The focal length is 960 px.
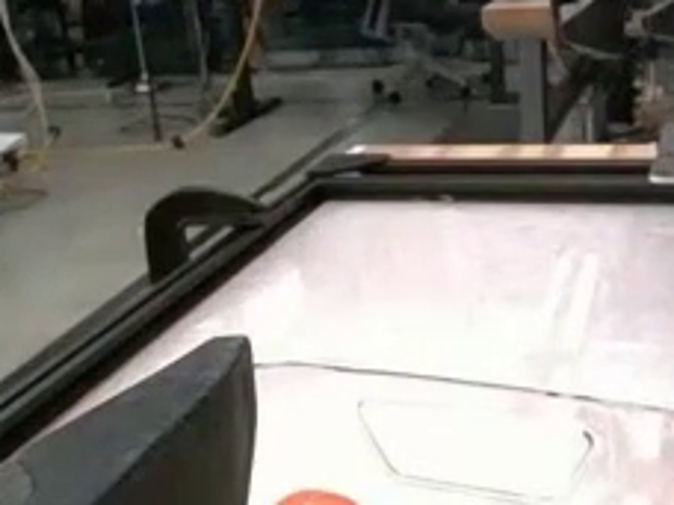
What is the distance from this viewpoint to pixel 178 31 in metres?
4.90

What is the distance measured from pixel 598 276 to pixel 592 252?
43 mm

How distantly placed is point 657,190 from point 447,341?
278mm

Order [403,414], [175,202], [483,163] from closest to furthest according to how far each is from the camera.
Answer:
[403,414] < [175,202] < [483,163]

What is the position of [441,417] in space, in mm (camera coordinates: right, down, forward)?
(53, 82, 476)

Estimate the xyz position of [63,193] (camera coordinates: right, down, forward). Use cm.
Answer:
(-114.0, -25.3, 412.5)

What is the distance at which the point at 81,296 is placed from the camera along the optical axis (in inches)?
119.13

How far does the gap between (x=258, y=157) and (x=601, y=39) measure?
3764 mm

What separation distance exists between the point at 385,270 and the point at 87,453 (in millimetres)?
594

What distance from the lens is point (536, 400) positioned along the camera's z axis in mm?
479

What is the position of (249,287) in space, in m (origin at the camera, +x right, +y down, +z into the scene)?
(-0.058, 0.024, 0.663)

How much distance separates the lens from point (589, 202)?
748mm

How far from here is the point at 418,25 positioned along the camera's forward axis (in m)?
4.72

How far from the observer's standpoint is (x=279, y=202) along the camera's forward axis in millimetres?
783

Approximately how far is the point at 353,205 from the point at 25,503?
74.2 cm

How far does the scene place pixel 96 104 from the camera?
5382 mm

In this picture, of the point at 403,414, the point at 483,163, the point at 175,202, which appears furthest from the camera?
the point at 483,163

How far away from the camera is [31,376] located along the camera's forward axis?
53.4 centimetres

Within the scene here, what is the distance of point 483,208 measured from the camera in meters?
0.77

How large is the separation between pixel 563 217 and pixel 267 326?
259 mm

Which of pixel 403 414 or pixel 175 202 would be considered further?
pixel 175 202

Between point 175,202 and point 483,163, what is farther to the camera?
point 483,163
